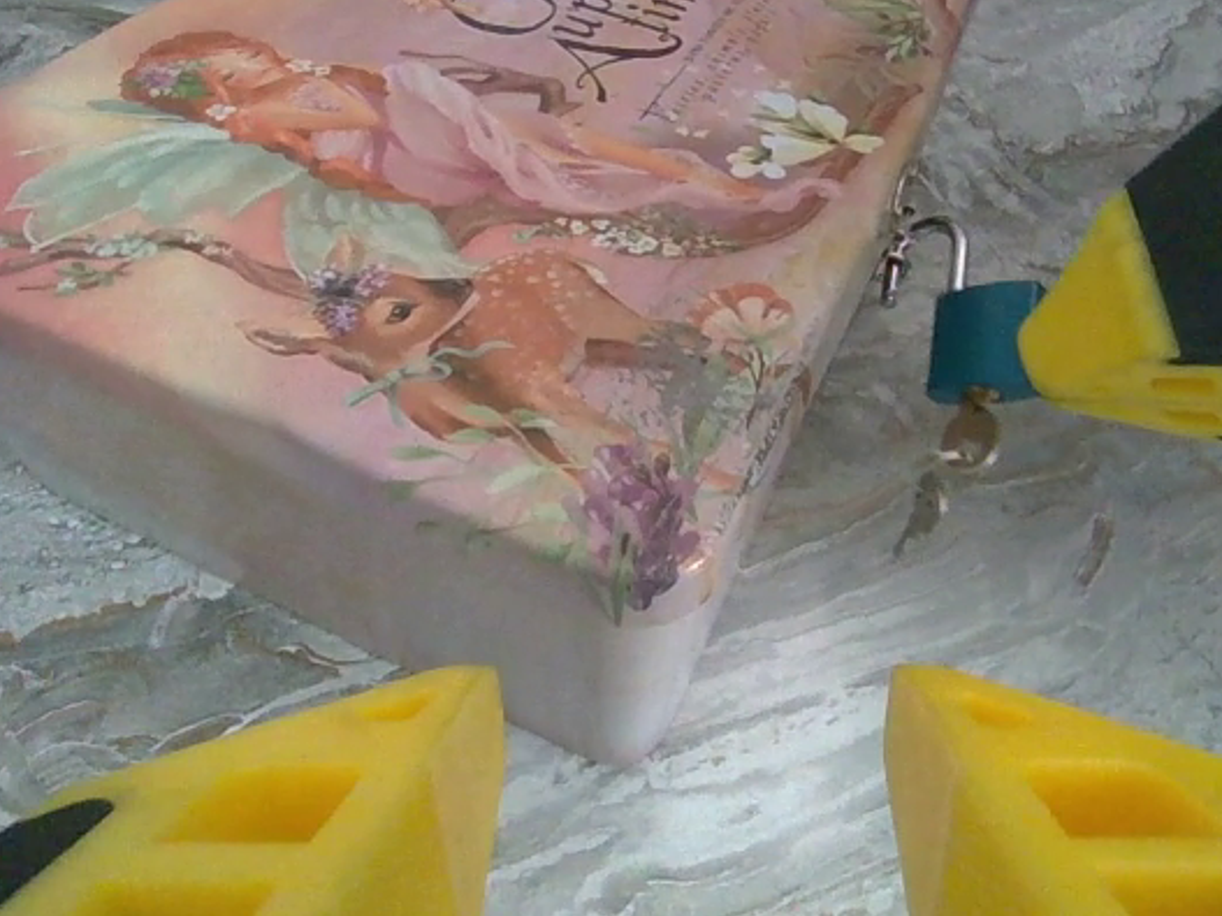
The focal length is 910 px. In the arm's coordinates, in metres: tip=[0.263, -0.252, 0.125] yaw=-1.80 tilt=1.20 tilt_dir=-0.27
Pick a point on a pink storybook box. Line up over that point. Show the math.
Pink storybook box: at (464, 212)
Where the gripper would land: (672, 803)
Gap right in the picture ≈ -0.042 m
Gap up in the picture ≈ 0.106 m
Picture right, in the arm's axes = (cos(yaw), sin(yaw)) = (cos(-1.80), sin(-1.80)) = (-0.227, -0.974)
Picture up, in the arm's axes = (-sin(yaw), cos(yaw)) = (0.974, -0.227)
Move = gap right · picture right + gap up · picture up = -0.042 · (-0.227, -0.974) + 0.106 · (0.974, -0.227) = (0.113, 0.017) m
Target = tip + move = (0.263, -0.252) + (0.113, 0.017) = (0.376, -0.235) m
Distance to move = √(0.113² + 0.017²) = 0.114 m
Lined up before the move (within 0.02 m)? 0.114 ≥ 0.02, so no
